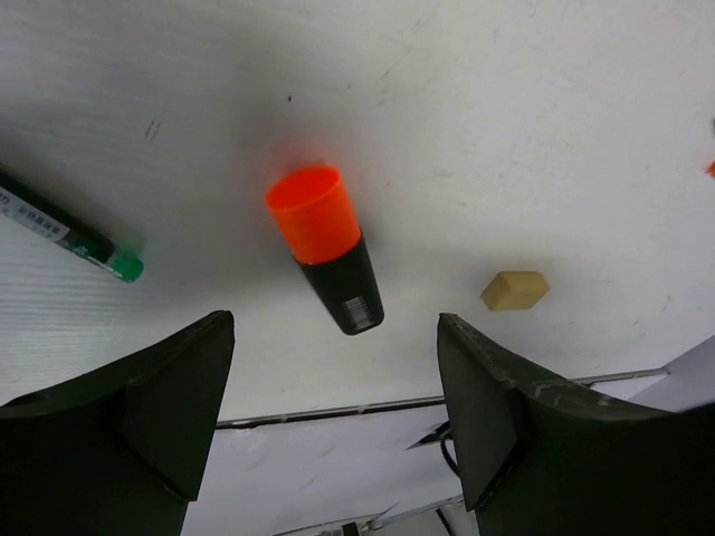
Q1. Question for the scene: gripper goes 0.036 meters ahead in its facing direction — is the orange highlighter located at 308,201 still beyond it?
A1. no

Q2. If the gripper were to line up with the green-ended highlighter located at 24,206, would it shift left or right?
A2. To bring the tool in line with the green-ended highlighter located at 24,206, nudge it left.

Q3. If the hand keeps moving straight where it points, how far until the fingertips are level with the green-ended highlighter located at 24,206?
A3. Along the gripper's pointing direction, the green-ended highlighter located at 24,206 lies ahead of the fingertips by 0.007 meters.

Q4. Within 0.02 meters, is the end effector aimed at the orange highlighter located at 308,201?
A4. no

